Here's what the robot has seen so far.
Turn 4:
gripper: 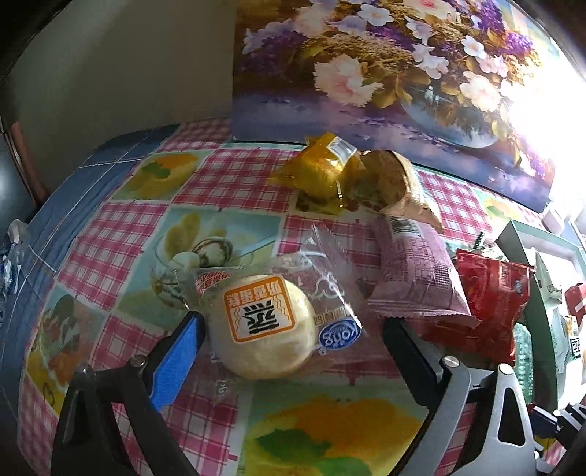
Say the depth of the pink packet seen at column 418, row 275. 10.9 centimeters
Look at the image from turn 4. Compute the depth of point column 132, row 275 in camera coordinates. 15.6 centimeters
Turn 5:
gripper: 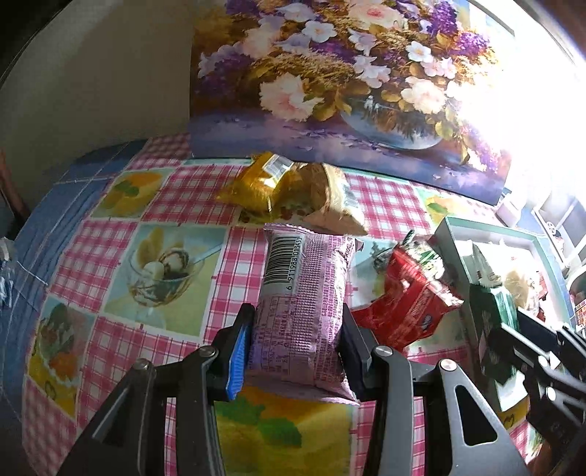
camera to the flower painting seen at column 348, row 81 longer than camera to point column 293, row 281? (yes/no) yes
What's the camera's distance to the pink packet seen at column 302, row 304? 10.1 centimeters
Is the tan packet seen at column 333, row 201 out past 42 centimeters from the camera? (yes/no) no
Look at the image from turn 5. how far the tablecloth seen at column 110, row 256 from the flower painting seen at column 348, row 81 38.2 centimeters
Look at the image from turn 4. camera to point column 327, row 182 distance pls 18.0 centimeters
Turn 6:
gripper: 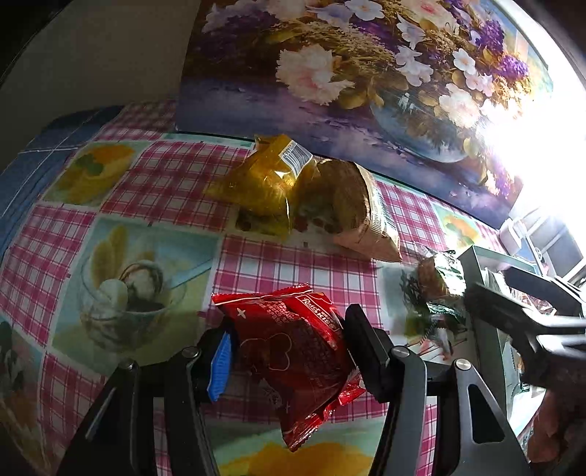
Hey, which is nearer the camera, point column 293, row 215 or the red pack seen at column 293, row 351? the red pack seen at column 293, row 351
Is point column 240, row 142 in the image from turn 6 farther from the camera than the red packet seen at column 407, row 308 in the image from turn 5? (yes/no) yes
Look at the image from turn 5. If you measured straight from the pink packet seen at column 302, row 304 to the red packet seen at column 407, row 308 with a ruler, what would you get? 8.5 centimeters
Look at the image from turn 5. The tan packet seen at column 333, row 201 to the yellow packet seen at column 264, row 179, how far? 7.5 centimeters
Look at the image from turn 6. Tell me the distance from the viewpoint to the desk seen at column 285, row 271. 16.0 centimeters
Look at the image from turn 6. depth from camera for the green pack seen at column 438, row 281 16.5 centimeters
